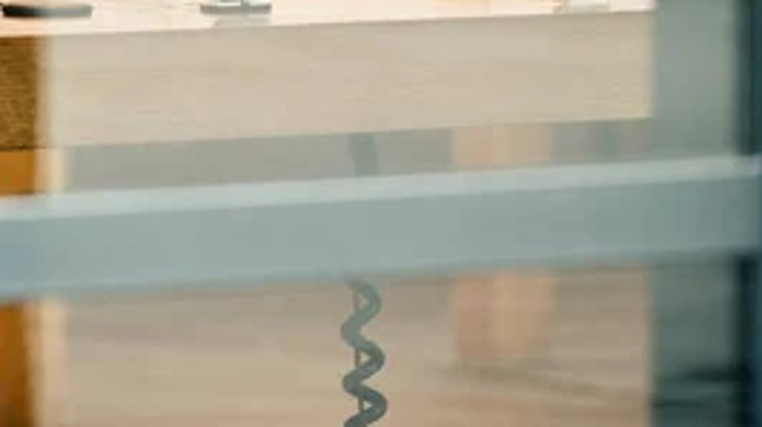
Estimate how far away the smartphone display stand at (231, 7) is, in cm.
755.1
